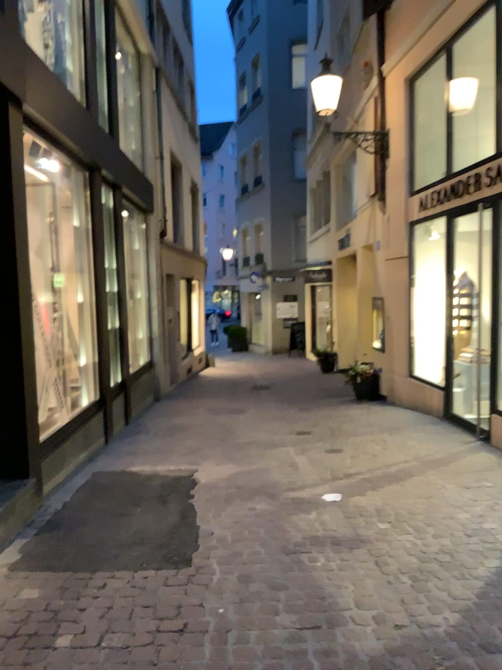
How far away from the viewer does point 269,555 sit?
322 centimetres

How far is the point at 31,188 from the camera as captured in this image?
4.06 meters

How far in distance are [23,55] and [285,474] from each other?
3.69 m

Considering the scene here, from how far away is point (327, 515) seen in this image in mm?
3848

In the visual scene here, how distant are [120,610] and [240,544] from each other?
92 cm

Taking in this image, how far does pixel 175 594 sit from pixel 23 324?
2093 mm

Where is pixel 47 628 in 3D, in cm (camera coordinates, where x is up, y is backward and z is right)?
(-132, -247, -89)

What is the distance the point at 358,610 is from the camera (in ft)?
8.63

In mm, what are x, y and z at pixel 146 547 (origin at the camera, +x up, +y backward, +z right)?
(-1315, -3377, -621)

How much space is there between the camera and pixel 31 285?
156 inches

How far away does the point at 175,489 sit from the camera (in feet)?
14.5

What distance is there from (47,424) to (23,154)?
6.73 feet

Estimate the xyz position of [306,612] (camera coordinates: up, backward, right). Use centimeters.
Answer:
(-132, -261, 26)

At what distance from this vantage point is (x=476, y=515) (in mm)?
3809

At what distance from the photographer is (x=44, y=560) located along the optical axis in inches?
126

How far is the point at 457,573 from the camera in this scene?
2971mm
